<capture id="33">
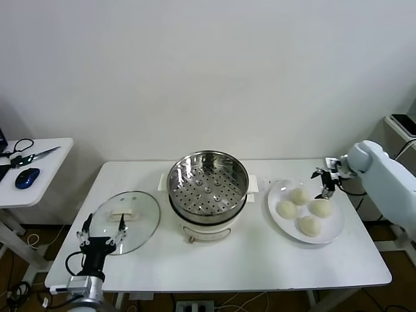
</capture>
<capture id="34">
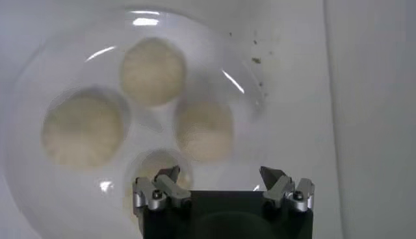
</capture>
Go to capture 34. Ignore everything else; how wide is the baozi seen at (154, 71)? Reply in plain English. Around 8 centimeters, I'd say.
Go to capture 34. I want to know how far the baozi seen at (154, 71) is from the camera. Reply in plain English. 28 centimeters, roughly.
